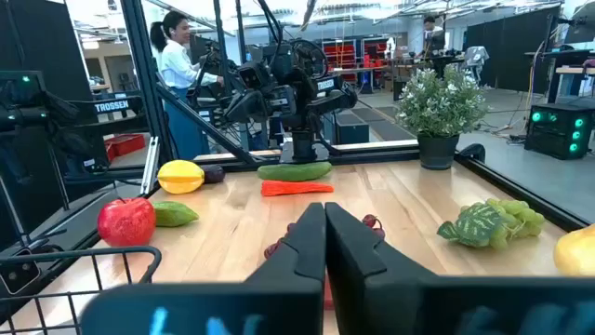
In camera coordinates, pixel (x=191, y=99) has a depth of two hundred twenty-eight centimetres.
Between pixel (x=199, y=314) and pixel (x=379, y=79), the object deeper in the scene is pixel (x=379, y=79).
The distance from the camera to pixel (x=55, y=315) is thirty-four centimetres.
Of the two, pixel (x=27, y=112) and pixel (x=156, y=279), the farther is pixel (x=27, y=112).
From the lens, pixel (x=577, y=162) is about three hundred eight centimetres away.
